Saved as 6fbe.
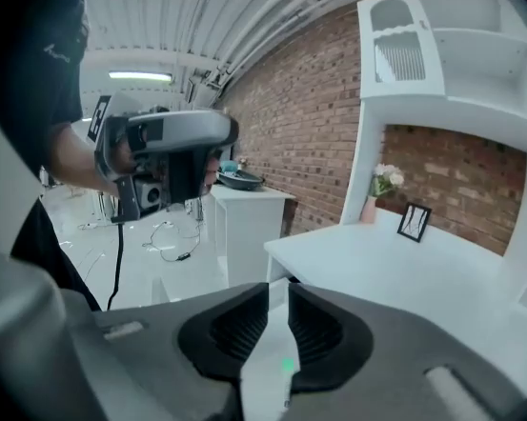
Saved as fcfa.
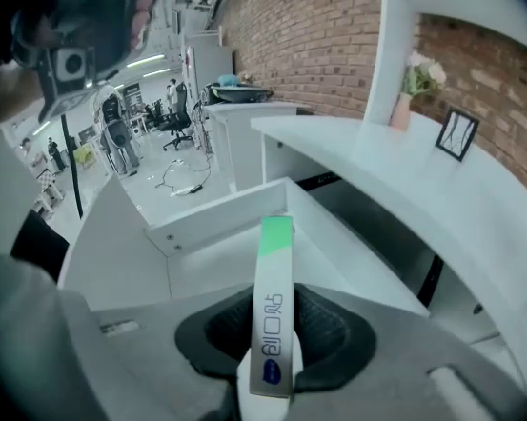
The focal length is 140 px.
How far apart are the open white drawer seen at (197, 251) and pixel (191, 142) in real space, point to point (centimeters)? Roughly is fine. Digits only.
291

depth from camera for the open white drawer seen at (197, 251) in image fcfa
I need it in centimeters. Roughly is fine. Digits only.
27

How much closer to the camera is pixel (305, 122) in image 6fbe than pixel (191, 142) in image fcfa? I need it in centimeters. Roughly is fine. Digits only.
143

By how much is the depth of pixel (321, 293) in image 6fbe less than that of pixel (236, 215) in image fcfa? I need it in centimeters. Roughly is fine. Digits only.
21

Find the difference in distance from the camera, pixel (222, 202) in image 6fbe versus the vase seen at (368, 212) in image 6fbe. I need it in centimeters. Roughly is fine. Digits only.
34

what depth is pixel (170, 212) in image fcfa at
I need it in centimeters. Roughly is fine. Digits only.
124

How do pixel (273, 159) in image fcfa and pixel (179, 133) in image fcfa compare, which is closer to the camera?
pixel (273, 159) in image fcfa

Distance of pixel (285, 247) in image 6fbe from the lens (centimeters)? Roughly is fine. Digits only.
34

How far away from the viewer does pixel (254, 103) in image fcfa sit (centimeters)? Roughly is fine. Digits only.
79

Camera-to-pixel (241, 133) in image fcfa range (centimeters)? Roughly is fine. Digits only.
79

